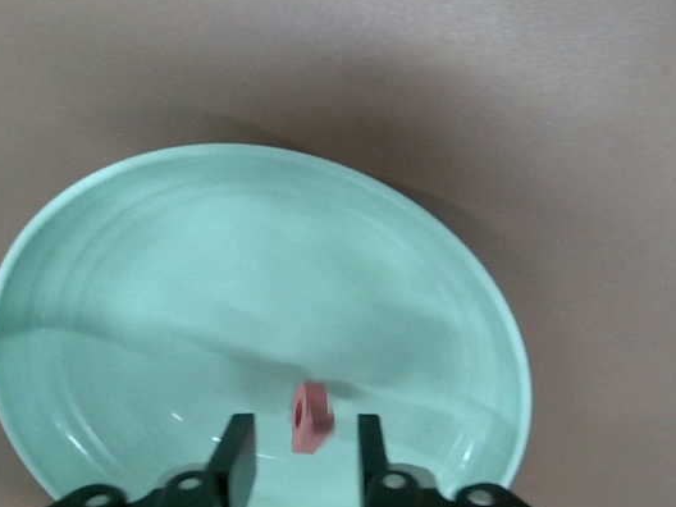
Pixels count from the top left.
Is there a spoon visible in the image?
No, there is not.
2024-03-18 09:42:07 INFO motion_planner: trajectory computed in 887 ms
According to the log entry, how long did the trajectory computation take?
887 ms
Is the spot at pixel x=155, y=265 more distant from the camera than 41 centimetres?
No.
Find the distance between the spot at pixel x=567, y=297 and the camera. Tell me briefly.
Around 18.3 centimetres.
Check if the spot at pixel x=31, y=231 is closer to camera than the green plate at x=114, y=275.
Yes.
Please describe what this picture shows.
A small pink object with a hole in it rests on a glossy pale green dish between two black gripper fingers, with a plain brownish surface beneath.
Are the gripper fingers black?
Yes, the gripper fingers are black.
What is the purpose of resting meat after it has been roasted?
Resting allows the juices to redistribute so that the meat remains moist when it is carved.
what's the real distance the green plate at x=114, y=275 to the spot at pixel x=155, y=265
Tell me briefly.
That's roughly 1.6 centimetres.
